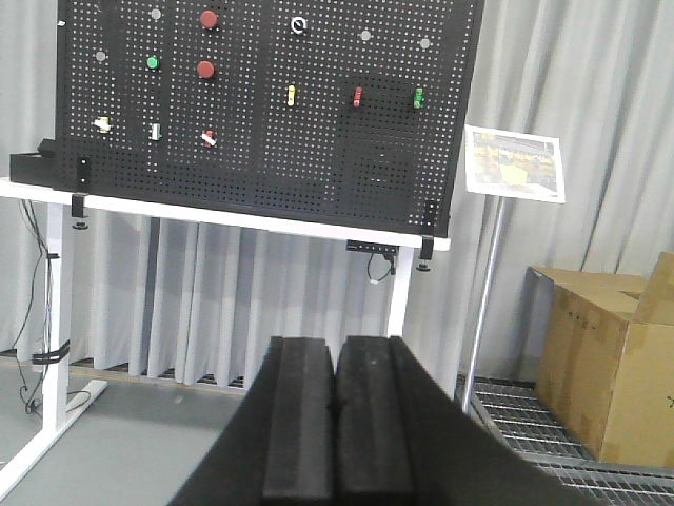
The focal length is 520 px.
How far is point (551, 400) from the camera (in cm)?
190.0
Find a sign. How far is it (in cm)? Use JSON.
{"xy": [513, 162], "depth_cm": 155.4}
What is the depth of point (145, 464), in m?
1.620
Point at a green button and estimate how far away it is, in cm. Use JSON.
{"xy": [154, 62], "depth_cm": 125.1}
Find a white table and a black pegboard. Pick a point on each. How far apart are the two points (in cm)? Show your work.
White table: pixel (242, 218), depth ≈ 131.4 cm
Black pegboard: pixel (263, 138), depth ≈ 129.7 cm
Difference in the image plane ≈ 20.7 cm
Depth difference = 131.4 − 129.7 = 1.7 cm
Distance = √(difference in the image plane² + depth difference²) = √(20.7² + 1.7²) = 20.8 cm
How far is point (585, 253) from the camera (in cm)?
218.2
